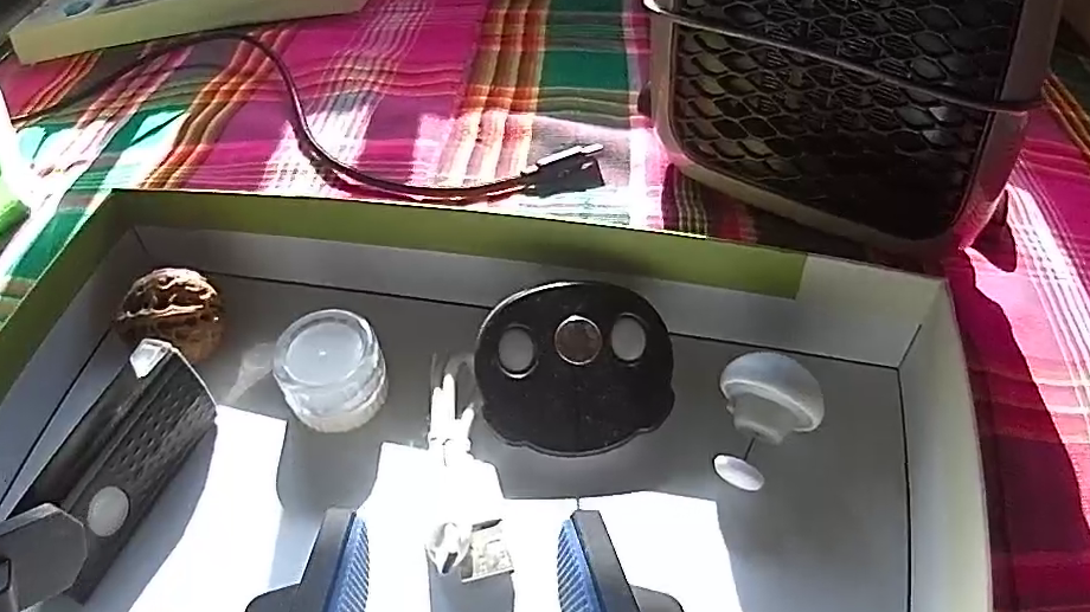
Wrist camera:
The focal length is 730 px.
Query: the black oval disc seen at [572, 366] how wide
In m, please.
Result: About 0.047 metres, judging by the image.
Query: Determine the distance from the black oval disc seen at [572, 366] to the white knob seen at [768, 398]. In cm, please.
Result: Best guess: 4.5 centimetres.
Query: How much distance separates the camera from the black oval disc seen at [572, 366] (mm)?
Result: I'd say 165 millimetres.
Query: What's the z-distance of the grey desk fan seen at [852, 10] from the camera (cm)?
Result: Close to 14.8 centimetres.
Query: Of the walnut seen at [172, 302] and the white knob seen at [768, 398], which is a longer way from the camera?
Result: It's the walnut.
